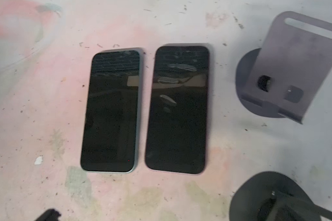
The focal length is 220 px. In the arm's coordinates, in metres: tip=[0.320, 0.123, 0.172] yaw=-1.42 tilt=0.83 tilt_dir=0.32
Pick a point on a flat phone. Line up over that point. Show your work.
Flat phone: pixel (177, 109)
Going straight down, the gripper lands at: (188, 192)
Error right in the image ≈ -0.008 m
Error up in the image ≈ 0.086 m
Image right, in the arm's axes = (cos(yaw), sin(yaw)) = (cos(-1.42), sin(-1.42)) = (0.150, -0.989)
Image up, in the arm's axes = (-sin(yaw), cos(yaw)) = (0.989, 0.150)
Move = error right × image right + error up × image up = -0.008 × (0.150, -0.989) + 0.086 × (0.989, 0.150) = (0.084, 0.021) m
Target = tip + move = (0.320, 0.123) + (0.084, 0.021) = (0.404, 0.144) m
Length of the move = √(0.084² + 0.021²) = 0.087 m
Lined up before moving (within 0.02 m)? 0.087 ≥ 0.02, so no
